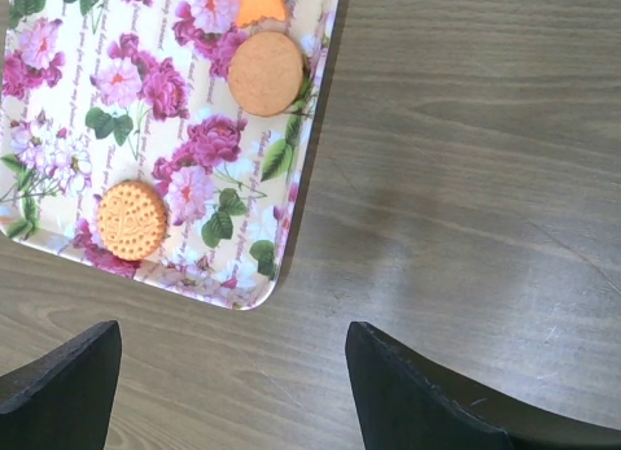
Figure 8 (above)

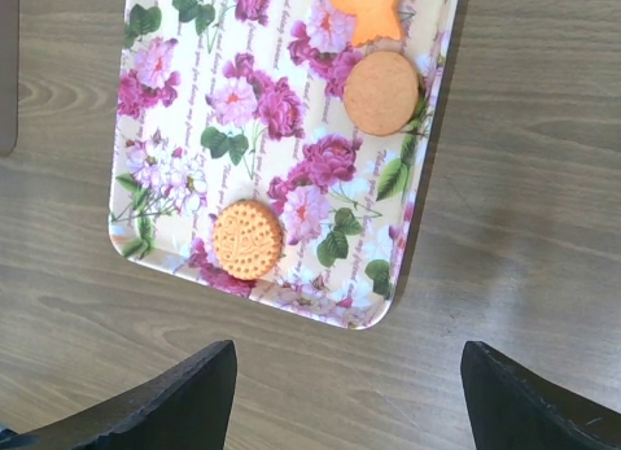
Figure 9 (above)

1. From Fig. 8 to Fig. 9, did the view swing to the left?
yes
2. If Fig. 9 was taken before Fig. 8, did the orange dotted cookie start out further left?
no
